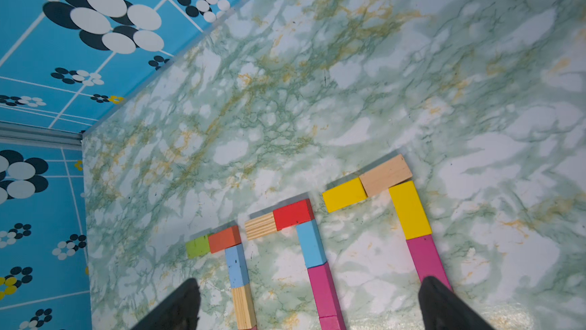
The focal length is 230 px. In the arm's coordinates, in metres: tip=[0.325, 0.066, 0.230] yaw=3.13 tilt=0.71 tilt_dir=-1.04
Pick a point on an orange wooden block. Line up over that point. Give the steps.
Orange wooden block: at (225, 239)
Where the gripper would land: (374, 226)
Gap right in the picture ≈ -0.244 m
Gap up in the picture ≈ -0.035 m
Picture right, in the arm's axes = (cos(yaw), sin(yaw)) = (cos(3.13), sin(3.13)) = (-1.000, 0.012)
Picture up, in the arm's axes = (-sin(yaw), cos(yaw)) = (-0.012, -1.000)
Move = gap right · picture right + gap up · picture up = -0.244 · (-1.000, 0.012) + (-0.035) · (-0.012, -1.000) = (0.244, 0.032) m
Target = tip + move = (0.325, 0.066) + (0.244, 0.032) = (0.569, 0.098) m
Distance to move = √(0.244² + 0.032²) = 0.246 m
Lined up before the move (within 0.02 m)? 0.246 ≥ 0.02, so no
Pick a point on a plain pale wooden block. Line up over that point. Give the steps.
Plain pale wooden block: at (393, 172)
Where the gripper would land: (374, 226)
Gap right in the picture ≈ 0.026 m
Gap up in the picture ≈ 0.063 m
Picture right, in the arm's axes = (cos(yaw), sin(yaw)) = (cos(3.13), sin(3.13)) = (-1.000, 0.012)
Picture up, in the arm's axes = (-sin(yaw), cos(yaw)) = (-0.012, -1.000)
Move = gap right · picture right + gap up · picture up = 0.026 · (-1.000, 0.012) + 0.063 · (-0.012, -1.000) = (-0.027, -0.063) m
Target = tip + move = (0.325, 0.066) + (-0.027, -0.063) = (0.298, 0.003) m
Distance to move = √((-0.027)² + (-0.063)²) = 0.069 m
Lined up before the move (within 0.02 m)? 0.069 ≥ 0.02, so no
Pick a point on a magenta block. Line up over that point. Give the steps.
Magenta block: at (422, 248)
Where the gripper would land: (374, 226)
Gap right in the picture ≈ 0.053 m
Gap up in the picture ≈ -0.018 m
Picture right, in the arm's axes = (cos(yaw), sin(yaw)) = (cos(3.13), sin(3.13)) = (-1.000, 0.012)
Picture up, in the arm's axes = (-sin(yaw), cos(yaw)) = (-0.012, -1.000)
Move = gap right · picture right + gap up · picture up = 0.053 · (-1.000, 0.012) + (-0.018) · (-0.012, -1.000) = (-0.053, 0.019) m
Target = tip + move = (0.325, 0.066) + (-0.053, 0.019) = (0.272, 0.085) m
Distance to move = √((-0.053)² + 0.019²) = 0.056 m
Lined up before the move (within 0.02 m)? 0.056 ≥ 0.02, so no
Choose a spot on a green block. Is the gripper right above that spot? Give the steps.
Green block: at (198, 246)
Where the gripper would land: (374, 226)
Gap right in the picture ≈ -0.306 m
Gap up in the picture ≈ -0.052 m
Picture right, in the arm's axes = (cos(yaw), sin(yaw)) = (cos(3.13), sin(3.13)) = (-1.000, 0.012)
Picture up, in the arm's axes = (-sin(yaw), cos(yaw)) = (-0.012, -1.000)
Move = gap right · picture right + gap up · picture up = -0.306 · (-1.000, 0.012) + (-0.052) · (-0.012, -1.000) = (0.307, 0.048) m
Target = tip + move = (0.325, 0.066) + (0.307, 0.048) = (0.632, 0.114) m
Distance to move = √(0.307² + 0.048²) = 0.311 m
Lined up (within 0.02 m)? 0.311 ≥ 0.02, so no
